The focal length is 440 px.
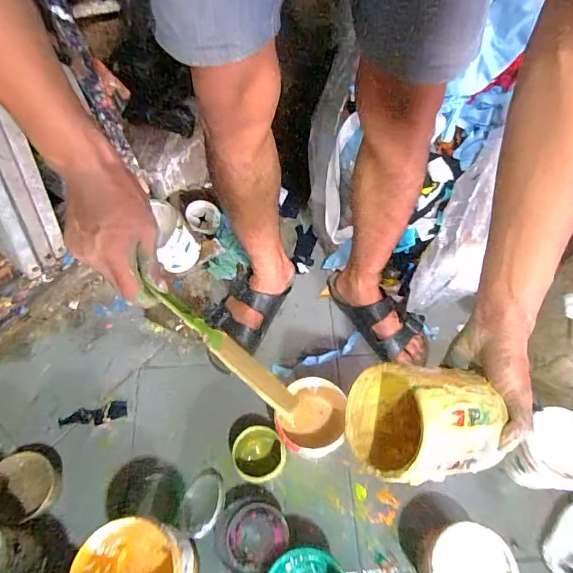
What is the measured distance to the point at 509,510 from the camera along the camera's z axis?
0.748 meters

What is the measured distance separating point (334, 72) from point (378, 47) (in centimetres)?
38.7

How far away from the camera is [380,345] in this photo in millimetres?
896

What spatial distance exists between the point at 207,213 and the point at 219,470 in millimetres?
590

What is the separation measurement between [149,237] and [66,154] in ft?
0.311

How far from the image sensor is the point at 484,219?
0.747m

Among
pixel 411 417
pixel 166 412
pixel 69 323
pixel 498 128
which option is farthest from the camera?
pixel 69 323

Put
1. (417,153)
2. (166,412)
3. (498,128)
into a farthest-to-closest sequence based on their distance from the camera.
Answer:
1. (166,412)
2. (498,128)
3. (417,153)

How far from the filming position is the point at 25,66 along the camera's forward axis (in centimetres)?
36.8

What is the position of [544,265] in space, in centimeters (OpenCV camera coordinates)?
(23.0, -1.8, 37.5)

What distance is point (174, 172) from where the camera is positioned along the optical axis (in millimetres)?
1014

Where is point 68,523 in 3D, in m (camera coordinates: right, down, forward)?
(-0.357, 0.395, 0.716)

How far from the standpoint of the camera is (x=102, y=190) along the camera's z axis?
407mm

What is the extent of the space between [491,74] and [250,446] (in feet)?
2.514

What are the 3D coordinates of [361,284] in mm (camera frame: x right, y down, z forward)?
(151, 0, 851)

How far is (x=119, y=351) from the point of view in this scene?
914 mm

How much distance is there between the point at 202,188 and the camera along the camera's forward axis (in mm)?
1133

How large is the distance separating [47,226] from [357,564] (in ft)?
2.652

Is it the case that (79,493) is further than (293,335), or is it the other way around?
(293,335)

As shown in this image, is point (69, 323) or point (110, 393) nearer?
point (110, 393)

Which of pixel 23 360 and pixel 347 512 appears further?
pixel 23 360

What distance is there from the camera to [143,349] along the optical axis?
2.989ft

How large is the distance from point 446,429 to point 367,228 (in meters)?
0.435
